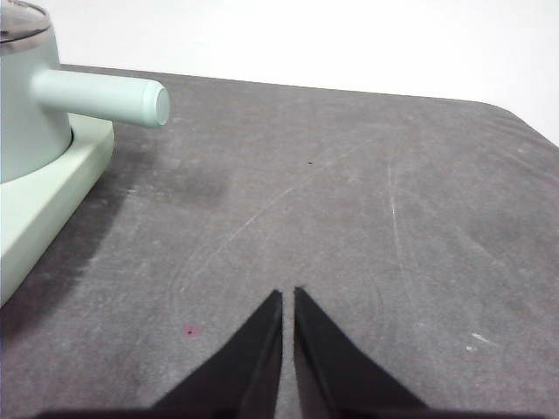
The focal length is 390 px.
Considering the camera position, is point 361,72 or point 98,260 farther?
point 361,72

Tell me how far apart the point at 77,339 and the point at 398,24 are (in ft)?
2.09

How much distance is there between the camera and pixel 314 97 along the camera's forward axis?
0.66 metres

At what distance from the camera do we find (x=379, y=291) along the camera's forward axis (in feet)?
0.97

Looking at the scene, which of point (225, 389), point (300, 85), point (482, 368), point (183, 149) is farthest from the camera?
point (300, 85)

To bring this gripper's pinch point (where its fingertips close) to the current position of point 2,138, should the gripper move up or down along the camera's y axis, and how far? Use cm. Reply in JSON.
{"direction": "up", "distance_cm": 7.4}

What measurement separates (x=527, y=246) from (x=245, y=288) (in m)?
0.26

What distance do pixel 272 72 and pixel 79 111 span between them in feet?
1.54

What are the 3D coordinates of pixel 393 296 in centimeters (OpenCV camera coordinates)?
(7.9, 6.5, 29.2)

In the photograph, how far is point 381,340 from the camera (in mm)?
258

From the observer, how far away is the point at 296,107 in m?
0.60

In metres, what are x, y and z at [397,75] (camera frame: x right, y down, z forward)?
(0.194, -0.232, 0.690)

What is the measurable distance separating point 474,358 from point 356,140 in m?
0.33

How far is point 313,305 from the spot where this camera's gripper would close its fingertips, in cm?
1.6

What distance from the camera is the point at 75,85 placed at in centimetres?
26.0

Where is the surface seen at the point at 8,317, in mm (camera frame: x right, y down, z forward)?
(-170, 67, 241)

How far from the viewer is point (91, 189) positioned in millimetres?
363

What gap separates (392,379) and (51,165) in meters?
0.29

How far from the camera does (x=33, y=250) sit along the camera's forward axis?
243 millimetres

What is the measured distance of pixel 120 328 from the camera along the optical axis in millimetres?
244

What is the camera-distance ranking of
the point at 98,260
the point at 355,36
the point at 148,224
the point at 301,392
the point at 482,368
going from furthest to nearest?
the point at 355,36, the point at 148,224, the point at 98,260, the point at 482,368, the point at 301,392

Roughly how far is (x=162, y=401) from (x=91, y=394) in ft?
0.57

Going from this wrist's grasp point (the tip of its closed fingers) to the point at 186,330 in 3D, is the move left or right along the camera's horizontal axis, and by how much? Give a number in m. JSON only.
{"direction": "left", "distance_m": 0.064}

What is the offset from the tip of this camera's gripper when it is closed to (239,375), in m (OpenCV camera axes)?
(-0.010, 0.002, -0.048)

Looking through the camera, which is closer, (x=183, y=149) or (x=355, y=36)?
(x=183, y=149)

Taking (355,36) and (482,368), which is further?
(355,36)

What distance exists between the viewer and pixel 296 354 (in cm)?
11.3
